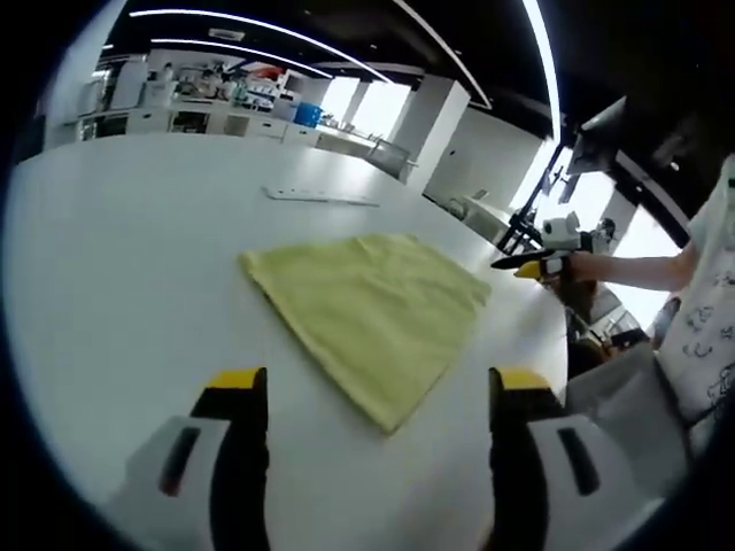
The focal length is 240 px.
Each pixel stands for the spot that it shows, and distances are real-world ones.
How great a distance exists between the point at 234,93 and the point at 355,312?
6208mm

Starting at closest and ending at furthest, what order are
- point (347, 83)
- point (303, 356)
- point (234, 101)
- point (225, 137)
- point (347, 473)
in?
point (347, 473) < point (303, 356) < point (225, 137) < point (234, 101) < point (347, 83)

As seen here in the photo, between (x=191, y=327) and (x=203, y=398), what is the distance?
11.8 cm

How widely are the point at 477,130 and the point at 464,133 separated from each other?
0.999ft

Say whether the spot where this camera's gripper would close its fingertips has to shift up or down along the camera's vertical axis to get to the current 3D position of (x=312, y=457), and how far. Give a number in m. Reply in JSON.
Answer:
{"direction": "down", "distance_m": 0.073}

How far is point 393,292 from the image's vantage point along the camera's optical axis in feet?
1.031

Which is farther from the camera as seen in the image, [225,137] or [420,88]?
[420,88]

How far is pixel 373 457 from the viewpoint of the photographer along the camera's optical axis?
13.3 cm

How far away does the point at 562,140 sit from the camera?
726 millimetres

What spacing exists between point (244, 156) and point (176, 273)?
49.8 cm

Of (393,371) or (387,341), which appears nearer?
(393,371)

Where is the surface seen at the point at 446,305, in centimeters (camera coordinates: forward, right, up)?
(33.8, 10.1, -5.3)

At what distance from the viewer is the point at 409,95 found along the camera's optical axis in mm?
4535

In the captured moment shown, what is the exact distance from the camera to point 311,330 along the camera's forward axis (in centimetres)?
20.8

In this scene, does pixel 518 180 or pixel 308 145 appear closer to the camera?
pixel 308 145

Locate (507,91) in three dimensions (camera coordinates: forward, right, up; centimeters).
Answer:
(289.9, 227.8, 311.4)

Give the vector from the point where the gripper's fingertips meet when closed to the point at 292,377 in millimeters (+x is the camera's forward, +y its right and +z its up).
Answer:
(40, -62, -32)

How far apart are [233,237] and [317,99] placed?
24.241 feet

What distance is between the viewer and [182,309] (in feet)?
0.519

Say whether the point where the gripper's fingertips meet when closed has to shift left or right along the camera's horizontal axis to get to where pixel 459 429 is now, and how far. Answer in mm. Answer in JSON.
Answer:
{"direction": "right", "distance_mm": 78}

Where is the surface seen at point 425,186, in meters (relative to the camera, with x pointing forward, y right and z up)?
(4.746, 1.009, 1.714)

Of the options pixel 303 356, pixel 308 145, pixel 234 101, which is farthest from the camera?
pixel 234 101

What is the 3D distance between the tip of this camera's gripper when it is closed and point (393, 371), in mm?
95

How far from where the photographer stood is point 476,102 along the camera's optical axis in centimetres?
398.9

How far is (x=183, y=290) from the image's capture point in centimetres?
17.2

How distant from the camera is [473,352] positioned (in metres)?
0.275

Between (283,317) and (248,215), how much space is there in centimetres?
19.9
